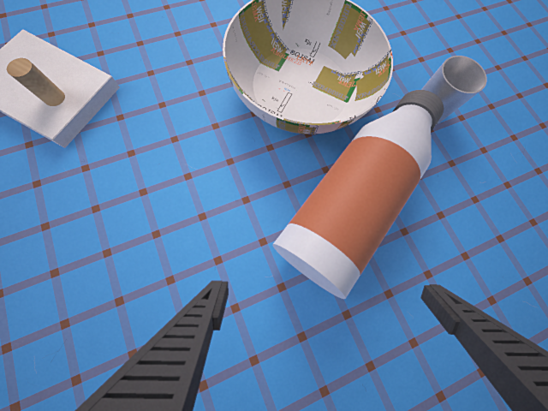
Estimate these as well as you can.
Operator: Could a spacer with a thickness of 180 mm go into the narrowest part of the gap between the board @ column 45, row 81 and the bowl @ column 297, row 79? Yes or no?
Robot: no
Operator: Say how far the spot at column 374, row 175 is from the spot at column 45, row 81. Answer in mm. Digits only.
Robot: 217
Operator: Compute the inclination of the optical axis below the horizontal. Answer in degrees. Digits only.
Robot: 74
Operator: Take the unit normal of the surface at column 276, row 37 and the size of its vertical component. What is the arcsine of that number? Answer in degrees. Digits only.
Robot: 41
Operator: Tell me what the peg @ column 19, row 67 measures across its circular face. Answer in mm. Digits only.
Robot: 14
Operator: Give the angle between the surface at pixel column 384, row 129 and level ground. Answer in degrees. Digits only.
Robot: 33
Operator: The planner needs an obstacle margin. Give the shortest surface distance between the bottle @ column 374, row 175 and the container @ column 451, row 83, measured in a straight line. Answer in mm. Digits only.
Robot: 14
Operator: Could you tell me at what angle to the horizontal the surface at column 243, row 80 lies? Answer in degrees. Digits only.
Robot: 50
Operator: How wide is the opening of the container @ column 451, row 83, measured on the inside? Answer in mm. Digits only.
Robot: 30
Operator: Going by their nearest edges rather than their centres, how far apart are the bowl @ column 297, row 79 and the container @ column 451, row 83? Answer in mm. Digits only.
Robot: 35
